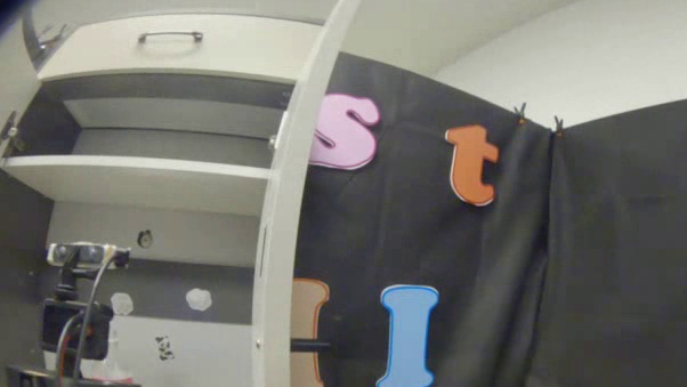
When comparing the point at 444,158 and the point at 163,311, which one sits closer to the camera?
the point at 163,311

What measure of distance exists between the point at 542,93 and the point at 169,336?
167.6 centimetres

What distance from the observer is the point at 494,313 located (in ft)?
2.735

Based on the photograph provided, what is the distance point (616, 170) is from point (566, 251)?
0.299 m

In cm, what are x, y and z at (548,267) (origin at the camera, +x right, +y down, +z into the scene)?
(56.5, 21.9, 87.5)

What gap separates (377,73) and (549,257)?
2.577 feet

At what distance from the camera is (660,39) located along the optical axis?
947 mm

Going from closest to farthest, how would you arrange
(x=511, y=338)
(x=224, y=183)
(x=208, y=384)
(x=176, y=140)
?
(x=224, y=183) → (x=208, y=384) → (x=176, y=140) → (x=511, y=338)

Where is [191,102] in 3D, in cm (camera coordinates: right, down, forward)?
(-27.2, -19.1, 58.7)

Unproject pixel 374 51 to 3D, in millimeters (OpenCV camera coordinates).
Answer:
(138, -1134, 2411)

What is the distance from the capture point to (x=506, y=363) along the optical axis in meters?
0.814

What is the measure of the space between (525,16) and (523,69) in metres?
0.557

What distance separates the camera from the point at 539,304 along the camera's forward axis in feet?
2.799

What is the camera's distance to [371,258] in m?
0.848

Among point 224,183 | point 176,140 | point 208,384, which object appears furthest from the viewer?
point 176,140

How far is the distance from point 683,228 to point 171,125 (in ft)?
3.654

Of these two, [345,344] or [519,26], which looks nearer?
[345,344]

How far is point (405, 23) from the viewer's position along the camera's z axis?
6.895 ft

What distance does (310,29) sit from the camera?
58.1 cm

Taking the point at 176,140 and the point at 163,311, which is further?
the point at 176,140

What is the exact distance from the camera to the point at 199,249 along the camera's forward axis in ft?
2.182

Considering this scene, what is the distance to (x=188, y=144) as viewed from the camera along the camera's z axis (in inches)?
28.24

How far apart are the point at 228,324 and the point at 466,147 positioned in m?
0.783
